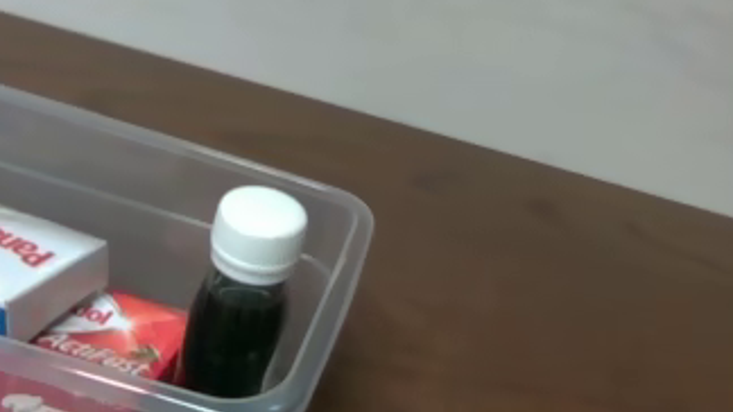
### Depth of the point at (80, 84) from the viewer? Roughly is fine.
537 mm from the camera.

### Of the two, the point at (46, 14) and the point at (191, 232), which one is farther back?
My answer is the point at (46, 14).

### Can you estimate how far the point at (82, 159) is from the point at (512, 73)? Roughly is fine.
It comes to 362 mm.

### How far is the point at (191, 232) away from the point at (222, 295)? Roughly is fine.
Roughly 78 mm.

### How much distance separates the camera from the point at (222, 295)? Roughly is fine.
Its depth is about 248 mm.

